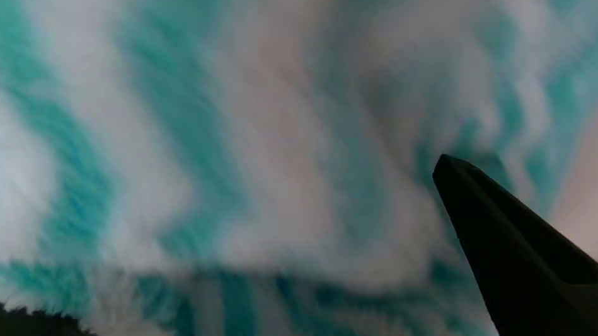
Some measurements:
At what distance from the camera does the surface at column 546, row 90 appear? Reply in plain English.
Answer: Maybe 12.8 centimeters.
At what distance from the camera does the surface at column 512, row 68 appear? Reply in plain English.
Answer: Maybe 12.0 centimeters.
At what distance from the camera does the surface at column 542, row 134 appear? Reply in plain English.
Answer: Maybe 13.5 centimeters.
At what distance from the camera does the surface at column 388, row 263 appear? Reply in plain English.
Answer: Maybe 12.4 centimeters.
At what distance from the camera does the surface at column 547, row 98 appear? Reply in plain English.
Answer: Maybe 13.0 centimeters.
At what distance from the camera does the surface at column 440, row 143 appear? Reply in plain English.
Answer: Maybe 12.3 centimeters.
Estimate how far the surface at column 546, row 90 lies from the surface at column 542, row 134 in the physical scene. Reply in plain English.
Answer: About 1.5 centimeters, straight-line.
